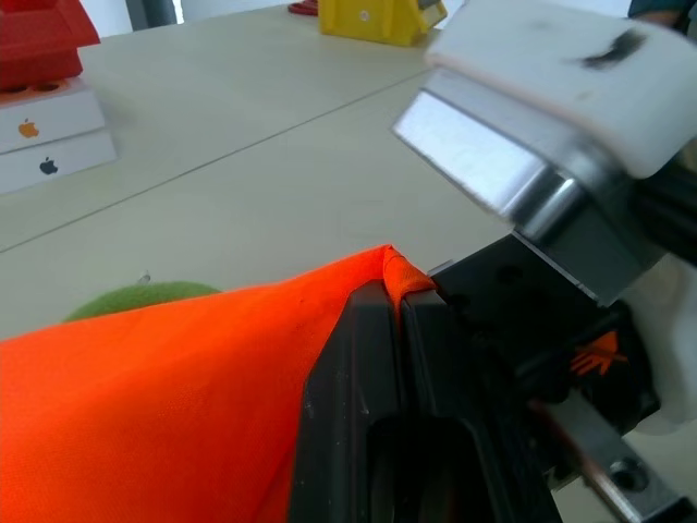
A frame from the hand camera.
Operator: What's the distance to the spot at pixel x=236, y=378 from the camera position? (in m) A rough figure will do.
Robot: ~0.10 metres
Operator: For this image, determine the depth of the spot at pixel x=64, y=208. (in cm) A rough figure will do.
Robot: ~28 centimetres
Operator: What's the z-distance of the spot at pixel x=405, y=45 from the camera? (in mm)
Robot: ~579 millimetres
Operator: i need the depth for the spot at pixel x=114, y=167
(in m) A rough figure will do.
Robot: ~0.32 metres
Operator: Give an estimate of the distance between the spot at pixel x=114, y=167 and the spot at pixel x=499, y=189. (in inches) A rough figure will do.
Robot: ~13 inches
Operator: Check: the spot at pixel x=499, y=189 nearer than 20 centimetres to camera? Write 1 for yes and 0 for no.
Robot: 1
